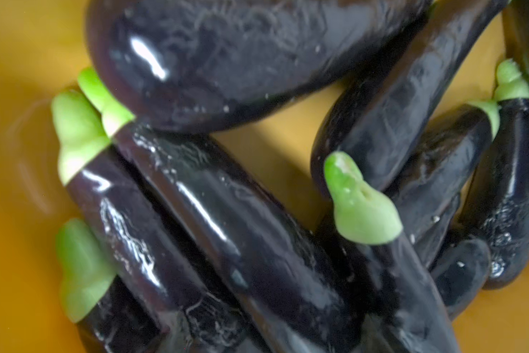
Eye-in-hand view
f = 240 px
With the photo rotated by two full turns, is the dark eggplant seen at (503,204) to the left or right of the black eggplant seen at (375,122)?
Answer: right
Would the black eggplant seen at (375,122) need a longer hook than the dark eggplant seen at (503,204) to pull it in to the camera?
Answer: no
Which side of the dark eggplant seen at (503,204) is the midpoint between the dark eggplant seen at (503,204) and the black eggplant seen at (375,122), left or right?
Answer: left
Should a person facing the camera turn right to look at the yellow tray seen at (13,46)?
Answer: yes
